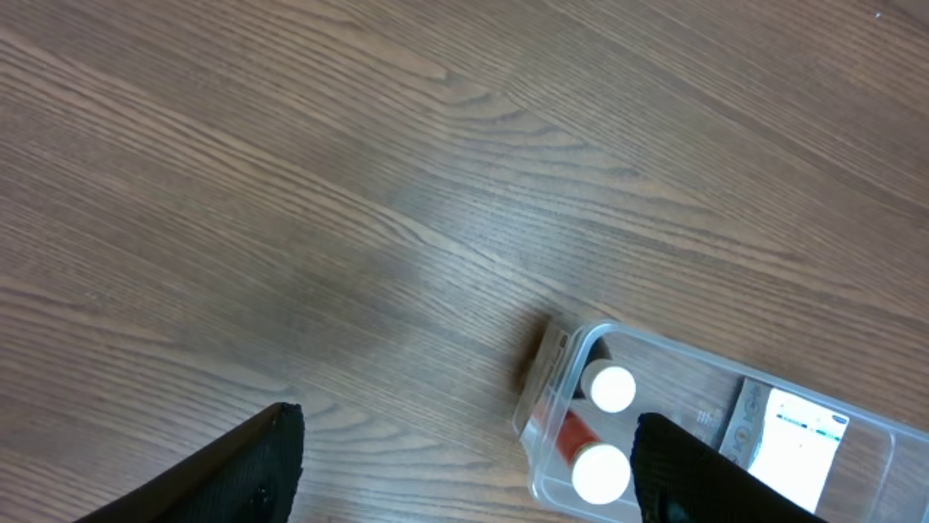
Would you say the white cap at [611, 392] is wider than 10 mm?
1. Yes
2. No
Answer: 1
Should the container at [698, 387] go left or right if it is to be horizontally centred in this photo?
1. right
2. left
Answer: 2
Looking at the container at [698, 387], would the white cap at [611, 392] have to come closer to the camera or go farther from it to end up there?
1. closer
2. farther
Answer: 2
